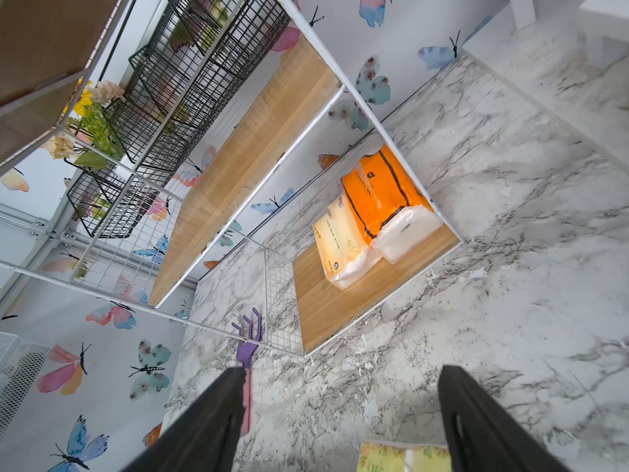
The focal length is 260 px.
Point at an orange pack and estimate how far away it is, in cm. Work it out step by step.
Pixel: (381, 190)
Opposite edges: (351, 207), (409, 177)
Apparent size = sqrt((409 - 351)**2 + (207 - 177)**2) = 65 px
True size ~ 9.0 cm
Depth = focal length * true size / apparent size = 260 * 9.0 / 65 = 36.0 cm
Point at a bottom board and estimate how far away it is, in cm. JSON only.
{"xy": [329, 305], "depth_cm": 43.4}
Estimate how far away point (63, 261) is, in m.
0.709
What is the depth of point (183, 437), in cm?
6.3
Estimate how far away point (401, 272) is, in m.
0.368
